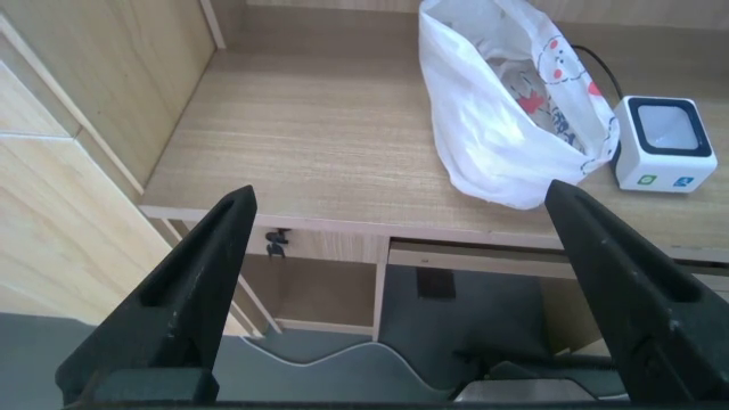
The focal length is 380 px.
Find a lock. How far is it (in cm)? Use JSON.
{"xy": [273, 243], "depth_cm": 50.8}
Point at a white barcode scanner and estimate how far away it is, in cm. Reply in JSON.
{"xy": [666, 144], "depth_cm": 45.6}
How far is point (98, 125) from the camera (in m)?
0.40
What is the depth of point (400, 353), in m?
1.05
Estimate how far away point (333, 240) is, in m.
0.53
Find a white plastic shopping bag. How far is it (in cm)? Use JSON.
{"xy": [501, 115], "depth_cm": 39.8}
